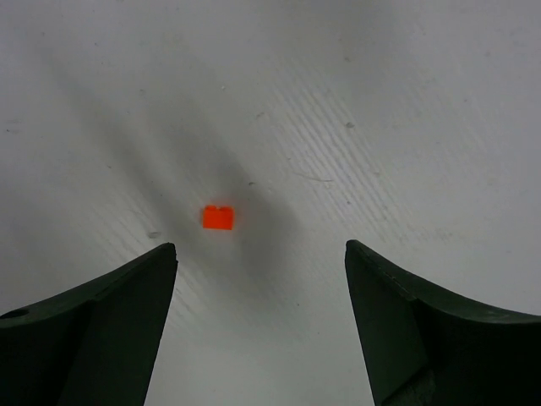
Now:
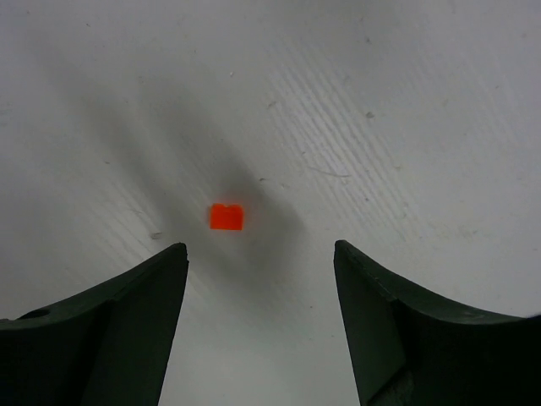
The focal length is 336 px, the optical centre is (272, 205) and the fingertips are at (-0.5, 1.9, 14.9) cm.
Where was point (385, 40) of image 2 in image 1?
[362, 57]
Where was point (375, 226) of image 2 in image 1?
[357, 227]
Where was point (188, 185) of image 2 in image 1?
[183, 188]
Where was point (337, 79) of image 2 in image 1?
[319, 93]
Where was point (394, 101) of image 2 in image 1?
[371, 113]
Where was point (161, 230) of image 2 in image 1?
[158, 229]
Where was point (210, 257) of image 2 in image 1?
[203, 255]
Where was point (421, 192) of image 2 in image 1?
[399, 196]
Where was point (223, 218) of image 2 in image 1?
[215, 218]
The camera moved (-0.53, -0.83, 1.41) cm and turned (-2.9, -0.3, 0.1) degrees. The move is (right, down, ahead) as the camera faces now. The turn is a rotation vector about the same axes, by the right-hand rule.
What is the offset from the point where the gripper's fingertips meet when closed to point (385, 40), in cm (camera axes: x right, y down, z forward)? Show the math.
In image 1: (362, 57)
Lens distortion: small
Without the rotation = (362, 57) rotated by (2.9, 0.3, -0.1) degrees = (366, 36)
Shift in x = 366 - 385 = -19 px
Pixels from centre = 366 - 272 = 94 px
Depth = (focal length * move right - pixels from centre * move ahead) / shift = (336 * (-0.53) - 94 * 1.41) / (-19) = (-178.08 - 132.54) / (-19) = -310.62 / (-19) = 16.3 cm
Right of the camera ≈ 5.6 cm
Down from the camera ≈ -8.2 cm
Offset = (right, down, depth) - fingertips = (5.6, -8.2, 16.3) - (-0.5, 1.9, 14.9) = (6.1, -10.1, 1.4) cm
Between the fingers? no
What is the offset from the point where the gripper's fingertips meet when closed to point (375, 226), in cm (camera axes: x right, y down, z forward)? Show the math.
In image 1: (357, 227)
Lens distortion: small
Without the rotation = (357, 227) rotated by (2.9, 0.3, -0.1) degrees = (359, 210)
Shift in x = 359 - 375 = -16 px
Pixels from centre = 359 - 272 = 87 px
Depth = (focal length * move right - pixels from centre * move ahead) / shift = (336 * (-0.53) - 87 * 1.41) / (-16) = (-178.08 - 122.67) / (-16) = -300.75 / (-16) = 18.8 cm
Right of the camera = (x - centre x) * depth / focal length = (375 - 272) * 18.8 / 336 = 5.8 cm
Down from the camera = (y - centre y) * depth / focal length = (226 - 205) * 18.8 / 336 = 1.2 cm
Offset = (right, down, depth) - fingertips = (5.8, 1.2, 18.8) - (-0.5, 1.9, 14.9) = (6.3, -0.7, 3.9) cm
Between the fingers? no
